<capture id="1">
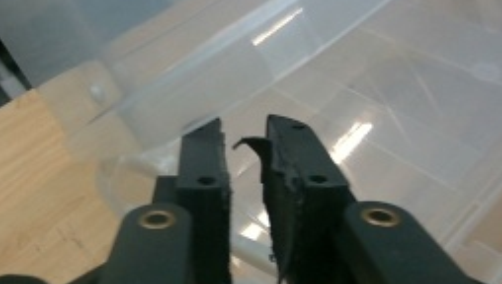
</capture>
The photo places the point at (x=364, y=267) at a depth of 0.069 m.
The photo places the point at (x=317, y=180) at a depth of 0.086 m.
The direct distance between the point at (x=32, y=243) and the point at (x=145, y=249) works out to 0.303 m.
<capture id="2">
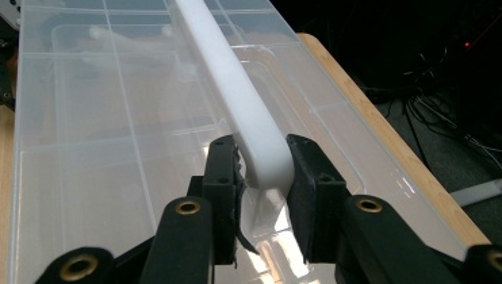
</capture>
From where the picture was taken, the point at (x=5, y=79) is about 0.282 m away.
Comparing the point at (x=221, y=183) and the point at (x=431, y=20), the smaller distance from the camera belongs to the point at (x=221, y=183).
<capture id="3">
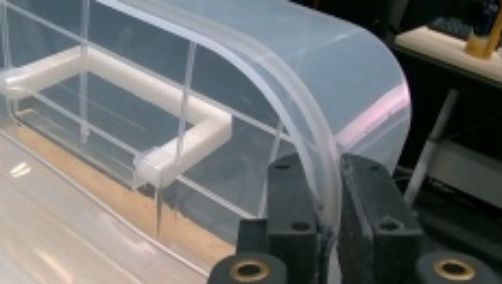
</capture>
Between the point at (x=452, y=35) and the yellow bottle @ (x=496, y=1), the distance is 0.203 m.
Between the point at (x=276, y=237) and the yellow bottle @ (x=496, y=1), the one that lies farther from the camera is the yellow bottle @ (x=496, y=1).
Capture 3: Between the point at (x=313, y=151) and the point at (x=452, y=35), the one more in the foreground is the point at (x=313, y=151).
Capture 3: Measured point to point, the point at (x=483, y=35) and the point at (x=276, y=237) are 1.175 m apart.
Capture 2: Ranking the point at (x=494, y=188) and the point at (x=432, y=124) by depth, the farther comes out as the point at (x=432, y=124).
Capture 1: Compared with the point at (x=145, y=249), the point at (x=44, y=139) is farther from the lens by 0.334 m.
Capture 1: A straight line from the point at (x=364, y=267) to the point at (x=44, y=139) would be 0.399 m long.
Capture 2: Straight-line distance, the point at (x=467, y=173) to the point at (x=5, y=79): 1.765 m.
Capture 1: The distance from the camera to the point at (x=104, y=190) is 0.339 m.
